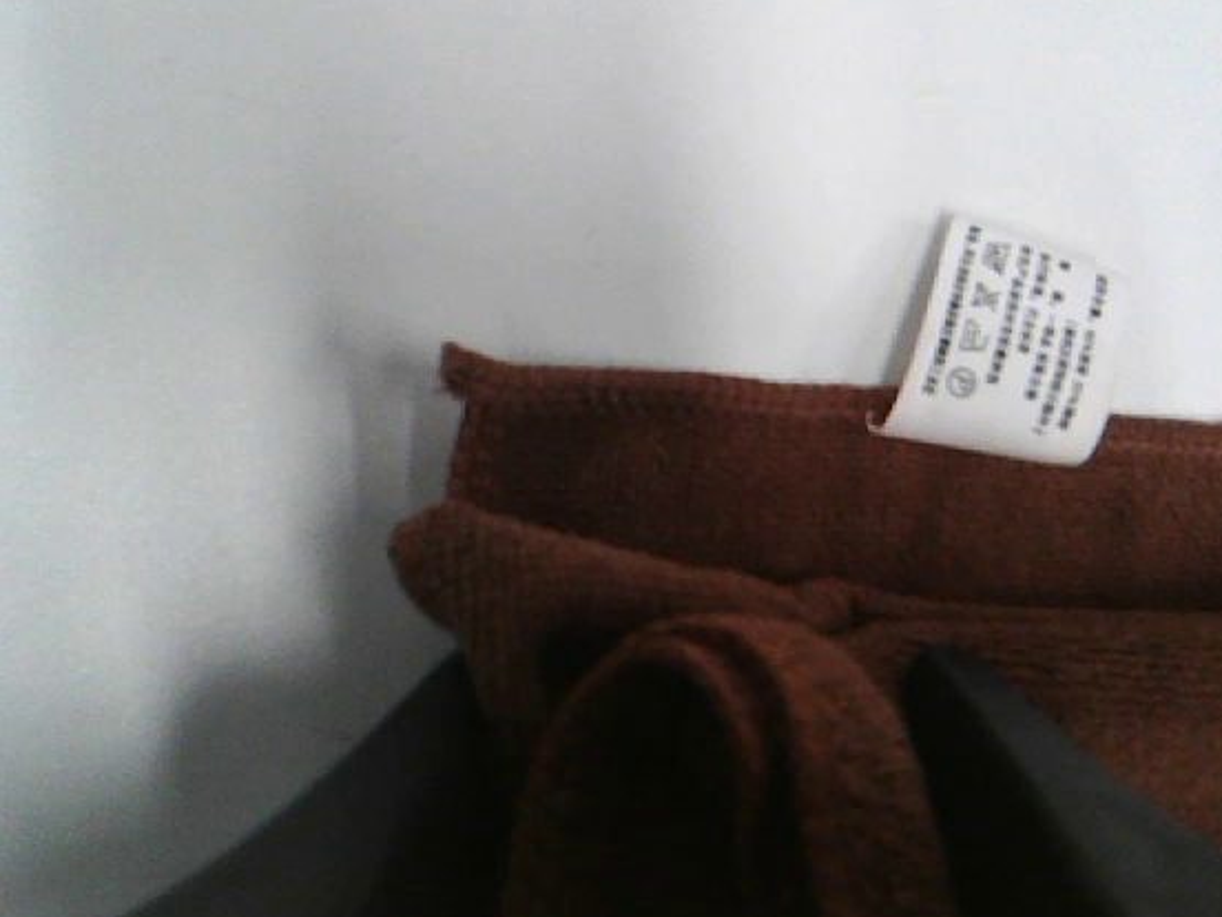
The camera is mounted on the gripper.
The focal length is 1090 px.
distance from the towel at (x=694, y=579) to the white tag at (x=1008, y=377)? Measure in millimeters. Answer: Just about 53 millimeters.
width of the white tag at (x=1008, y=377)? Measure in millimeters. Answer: Approximately 26 millimeters.
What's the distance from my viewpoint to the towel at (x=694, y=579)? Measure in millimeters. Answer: The camera is 111 millimeters from the towel at (x=694, y=579).
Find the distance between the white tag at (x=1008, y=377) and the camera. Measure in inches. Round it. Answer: About 5 inches.
